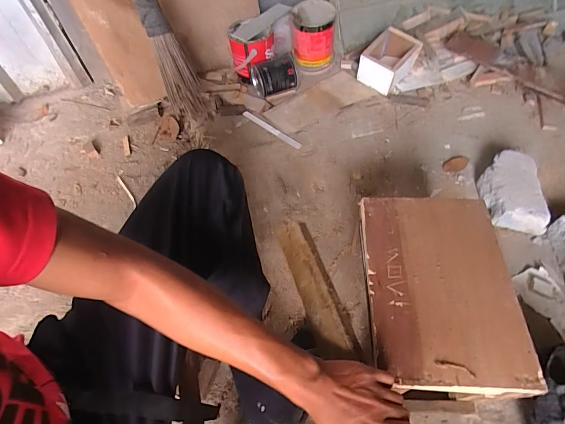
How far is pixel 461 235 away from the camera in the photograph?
58.5cm

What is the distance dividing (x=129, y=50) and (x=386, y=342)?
3.544 feet

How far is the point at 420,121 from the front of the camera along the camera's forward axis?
3.485ft

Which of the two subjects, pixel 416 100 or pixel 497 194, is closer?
pixel 497 194

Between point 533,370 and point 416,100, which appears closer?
point 533,370

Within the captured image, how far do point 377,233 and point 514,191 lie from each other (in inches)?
17.56

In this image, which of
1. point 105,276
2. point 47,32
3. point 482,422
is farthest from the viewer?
point 47,32

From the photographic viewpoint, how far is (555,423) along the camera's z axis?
53.2 centimetres

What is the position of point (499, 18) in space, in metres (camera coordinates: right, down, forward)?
(0.834, -0.745, 1.310)

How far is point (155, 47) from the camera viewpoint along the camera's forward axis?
3.315ft

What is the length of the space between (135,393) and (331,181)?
704mm

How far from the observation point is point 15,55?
1179mm

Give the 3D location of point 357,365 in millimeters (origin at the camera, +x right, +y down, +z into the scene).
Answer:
(93, 190, 423)

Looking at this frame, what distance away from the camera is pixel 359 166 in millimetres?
971

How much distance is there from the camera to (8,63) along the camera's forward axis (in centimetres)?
118.7

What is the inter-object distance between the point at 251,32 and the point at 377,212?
86.9 centimetres

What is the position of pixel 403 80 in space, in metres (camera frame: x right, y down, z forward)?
(0.416, -0.450, 1.165)

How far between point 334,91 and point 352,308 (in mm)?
732

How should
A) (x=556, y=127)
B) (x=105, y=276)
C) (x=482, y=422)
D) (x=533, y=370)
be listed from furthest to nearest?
(x=556, y=127) → (x=482, y=422) → (x=533, y=370) → (x=105, y=276)

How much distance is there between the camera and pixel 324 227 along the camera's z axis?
2.834ft

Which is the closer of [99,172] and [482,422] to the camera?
[482,422]

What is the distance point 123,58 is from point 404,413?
118.2 cm

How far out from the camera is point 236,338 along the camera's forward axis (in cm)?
38.0
